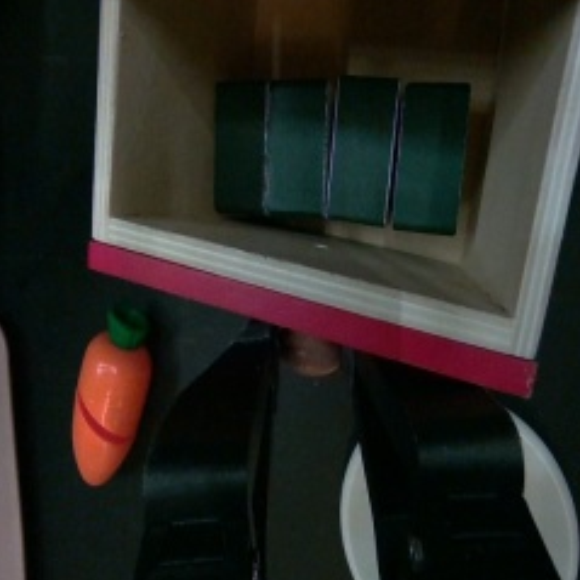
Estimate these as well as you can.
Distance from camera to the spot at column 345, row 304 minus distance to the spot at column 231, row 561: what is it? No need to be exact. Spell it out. two centimetres
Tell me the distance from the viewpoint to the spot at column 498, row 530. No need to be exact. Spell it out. seven centimetres
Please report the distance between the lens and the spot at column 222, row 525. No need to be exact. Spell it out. seven centimetres
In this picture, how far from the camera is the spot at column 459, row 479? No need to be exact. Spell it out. seven centimetres
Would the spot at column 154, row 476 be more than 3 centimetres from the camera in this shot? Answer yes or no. yes
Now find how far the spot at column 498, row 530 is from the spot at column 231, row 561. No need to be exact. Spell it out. five centimetres
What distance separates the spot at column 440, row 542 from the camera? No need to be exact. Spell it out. seven centimetres
